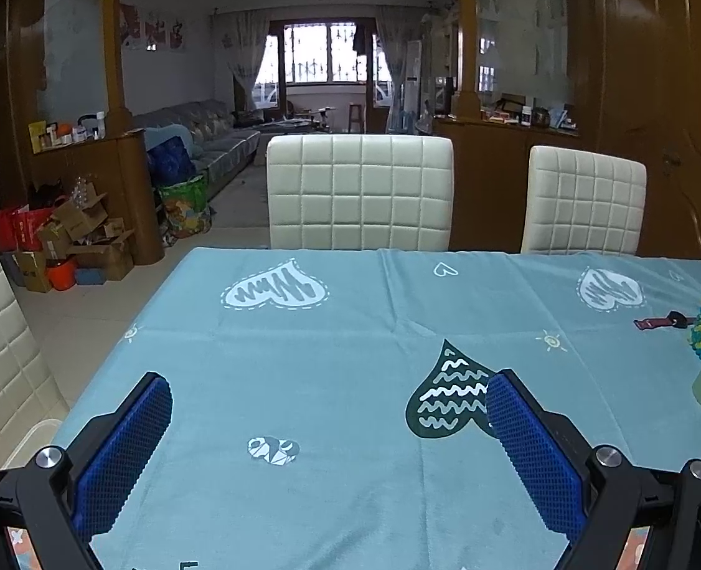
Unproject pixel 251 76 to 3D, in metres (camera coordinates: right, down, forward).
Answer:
(-1.422, -3.058, 4.935)

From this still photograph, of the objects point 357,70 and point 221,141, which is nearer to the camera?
point 221,141

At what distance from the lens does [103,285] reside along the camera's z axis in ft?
6.715

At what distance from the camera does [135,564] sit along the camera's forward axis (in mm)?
218

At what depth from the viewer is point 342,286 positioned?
61.6 cm

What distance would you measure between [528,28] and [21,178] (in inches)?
143.98

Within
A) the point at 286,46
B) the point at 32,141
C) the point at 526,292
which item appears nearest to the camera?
the point at 526,292

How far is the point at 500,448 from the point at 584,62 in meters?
2.340

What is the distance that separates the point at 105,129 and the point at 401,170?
6.805ft

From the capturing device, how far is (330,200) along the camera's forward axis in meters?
0.797

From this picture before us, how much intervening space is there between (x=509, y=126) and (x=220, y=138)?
3.545 metres

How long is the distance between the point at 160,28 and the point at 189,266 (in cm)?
433.0

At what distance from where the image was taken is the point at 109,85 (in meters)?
1.738

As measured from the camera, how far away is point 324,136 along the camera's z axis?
76.1cm

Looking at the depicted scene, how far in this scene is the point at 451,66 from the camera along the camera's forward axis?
3990 millimetres

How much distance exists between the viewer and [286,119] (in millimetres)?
4975

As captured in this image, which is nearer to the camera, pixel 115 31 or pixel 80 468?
pixel 80 468

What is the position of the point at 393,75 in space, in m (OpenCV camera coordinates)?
(0.654, -3.019, 4.972)

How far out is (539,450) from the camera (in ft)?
0.270

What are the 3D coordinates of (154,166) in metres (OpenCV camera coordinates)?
(-1.430, -0.870, 2.464)

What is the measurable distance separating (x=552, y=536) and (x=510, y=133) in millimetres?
2014

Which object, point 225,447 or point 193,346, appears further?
point 193,346

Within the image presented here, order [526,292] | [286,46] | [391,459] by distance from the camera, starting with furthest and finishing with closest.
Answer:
[286,46], [526,292], [391,459]
